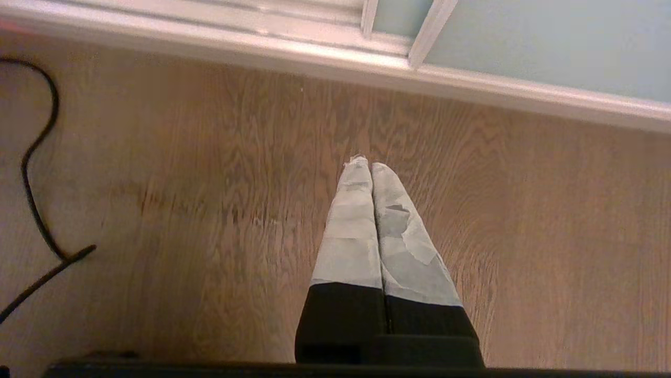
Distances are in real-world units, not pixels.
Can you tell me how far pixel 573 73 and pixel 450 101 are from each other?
0.619 ft

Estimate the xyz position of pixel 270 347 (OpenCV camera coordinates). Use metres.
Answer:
(-0.111, 0.269, 0.568)

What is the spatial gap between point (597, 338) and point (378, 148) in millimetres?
519

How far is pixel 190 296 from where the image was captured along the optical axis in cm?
57.1

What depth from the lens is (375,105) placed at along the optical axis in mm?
611

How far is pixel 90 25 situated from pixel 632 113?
36.45 inches

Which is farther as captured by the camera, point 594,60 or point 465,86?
point 465,86

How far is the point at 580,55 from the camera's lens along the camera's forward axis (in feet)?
1.482

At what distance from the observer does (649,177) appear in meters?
0.623

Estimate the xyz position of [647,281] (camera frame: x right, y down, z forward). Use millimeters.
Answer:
(567, 170, 606)

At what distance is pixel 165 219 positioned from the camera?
22.82 inches

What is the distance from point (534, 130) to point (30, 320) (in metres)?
0.940

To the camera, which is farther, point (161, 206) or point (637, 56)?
point (161, 206)

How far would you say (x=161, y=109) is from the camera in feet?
1.953

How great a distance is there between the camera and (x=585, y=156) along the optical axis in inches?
24.42

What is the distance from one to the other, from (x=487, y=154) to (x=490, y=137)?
0.032 metres

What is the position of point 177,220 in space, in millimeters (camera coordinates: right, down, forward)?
(-274, 54, 580)

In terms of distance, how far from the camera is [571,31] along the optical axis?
0.407 m

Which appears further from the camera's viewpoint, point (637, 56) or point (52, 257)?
point (52, 257)

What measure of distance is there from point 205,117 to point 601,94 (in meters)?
0.667

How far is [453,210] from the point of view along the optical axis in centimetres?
60.1
